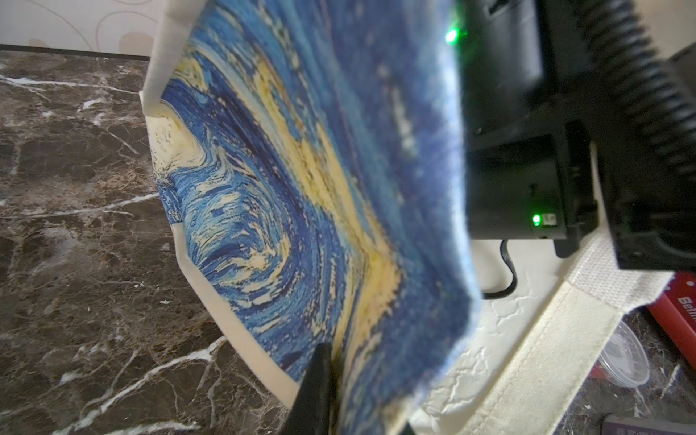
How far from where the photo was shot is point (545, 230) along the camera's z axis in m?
0.11

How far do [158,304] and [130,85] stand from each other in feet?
0.89

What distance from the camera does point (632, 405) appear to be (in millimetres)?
311

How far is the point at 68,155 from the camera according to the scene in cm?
25.0

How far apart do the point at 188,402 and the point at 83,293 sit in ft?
0.41

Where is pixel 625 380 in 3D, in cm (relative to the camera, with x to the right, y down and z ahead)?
(28.7, 15.5, 24.7)

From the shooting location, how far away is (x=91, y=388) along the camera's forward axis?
181 millimetres

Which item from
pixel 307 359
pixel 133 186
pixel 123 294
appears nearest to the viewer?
pixel 307 359

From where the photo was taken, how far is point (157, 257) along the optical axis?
23.2 cm

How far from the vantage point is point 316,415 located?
61 millimetres

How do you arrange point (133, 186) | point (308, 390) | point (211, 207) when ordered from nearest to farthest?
1. point (308, 390)
2. point (211, 207)
3. point (133, 186)

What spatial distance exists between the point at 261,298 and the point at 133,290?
0.14 meters

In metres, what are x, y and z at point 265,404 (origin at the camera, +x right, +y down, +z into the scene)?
(-0.067, 0.149, 0.206)

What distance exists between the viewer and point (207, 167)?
18.0cm

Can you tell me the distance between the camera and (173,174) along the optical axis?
0.20 meters

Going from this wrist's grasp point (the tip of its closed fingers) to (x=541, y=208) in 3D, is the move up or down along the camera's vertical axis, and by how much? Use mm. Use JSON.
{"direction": "up", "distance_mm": 54}

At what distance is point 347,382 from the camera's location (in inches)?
2.86

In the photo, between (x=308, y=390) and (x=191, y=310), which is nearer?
(x=308, y=390)

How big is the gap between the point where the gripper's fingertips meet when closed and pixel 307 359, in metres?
0.03

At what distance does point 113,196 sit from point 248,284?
0.19m

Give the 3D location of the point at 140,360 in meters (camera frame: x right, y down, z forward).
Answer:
(-0.165, 0.108, 0.196)

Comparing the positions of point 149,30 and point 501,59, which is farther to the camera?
point 149,30

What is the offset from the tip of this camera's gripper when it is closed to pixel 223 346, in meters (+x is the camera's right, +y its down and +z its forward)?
(-0.108, 0.057, 0.121)

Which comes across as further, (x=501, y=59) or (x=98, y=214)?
(x=98, y=214)

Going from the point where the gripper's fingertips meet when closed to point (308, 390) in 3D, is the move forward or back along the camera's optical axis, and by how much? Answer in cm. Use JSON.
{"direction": "back", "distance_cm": 2.6}

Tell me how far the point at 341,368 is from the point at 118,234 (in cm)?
26.6

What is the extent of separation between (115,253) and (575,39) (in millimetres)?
331
